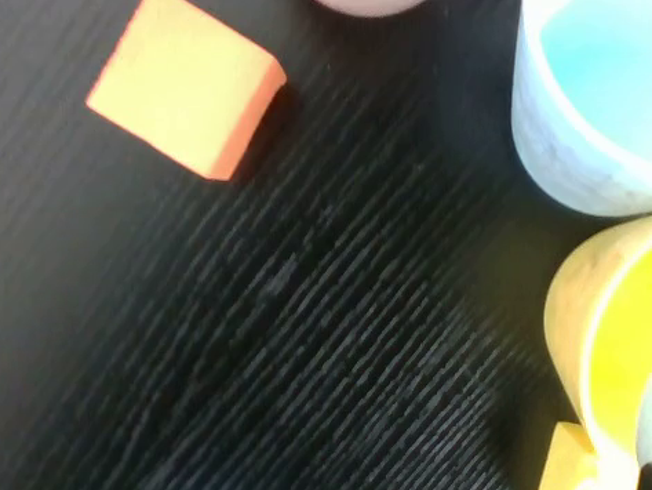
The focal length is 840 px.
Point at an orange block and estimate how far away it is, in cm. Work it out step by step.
Position in the image: (189, 80)
Endpoints: (153, 146), (226, 25)
Size in the image = √((226 - 153)² + (146 - 25)²) = 141 px
Physical size ≈ 3.8 cm
Depth = focal length · physical size / size in the image = 840 · 3.8 / 141 = 22.6 cm
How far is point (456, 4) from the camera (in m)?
0.27
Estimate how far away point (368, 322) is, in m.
0.28
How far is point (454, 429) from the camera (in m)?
0.28
